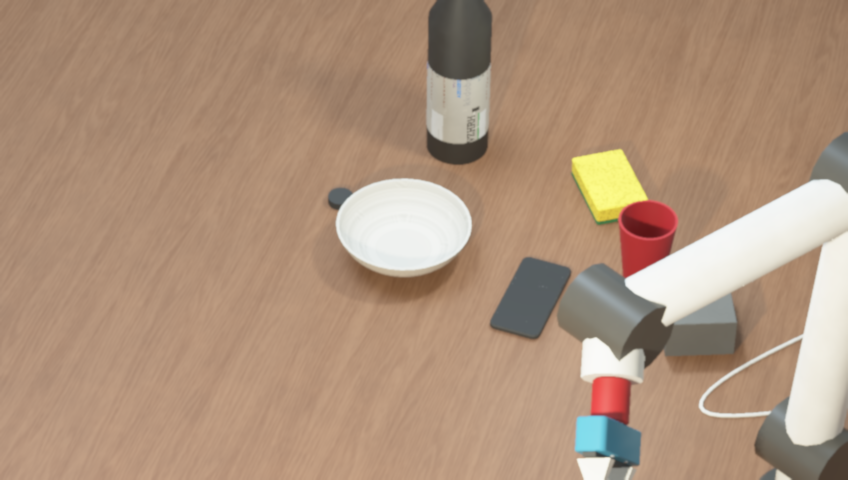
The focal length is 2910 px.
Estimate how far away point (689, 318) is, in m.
3.803
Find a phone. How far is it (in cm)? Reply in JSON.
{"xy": [530, 298], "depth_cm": 390.1}
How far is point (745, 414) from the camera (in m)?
3.752
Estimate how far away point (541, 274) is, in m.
3.936
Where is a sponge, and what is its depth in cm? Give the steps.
Location: (606, 184)
Endpoints: (583, 196), (632, 171)
Size in pixels = √((632 - 583)² + (196 - 171)²) = 55 px
Real size ≈ 7.9 cm
Depth = focal length × real size / size in pixels = 2910 × 7.9 / 55 = 418.0 cm
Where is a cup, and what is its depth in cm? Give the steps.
Location: (645, 235)
Endpoints: (620, 240), (674, 236)
Size in pixels = √((674 - 620)² + (240 - 236)²) = 54 px
Real size ≈ 7.3 cm
Depth = focal length × real size / size in pixels = 2910 × 7.3 / 54 = 393.4 cm
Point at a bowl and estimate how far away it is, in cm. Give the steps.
Location: (403, 227)
Endpoints: (337, 228), (470, 228)
Size in pixels = 470 - 337 = 133 px
Real size ≈ 18.1 cm
Depth = focal length × real size / size in pixels = 2910 × 18.1 / 133 = 396.0 cm
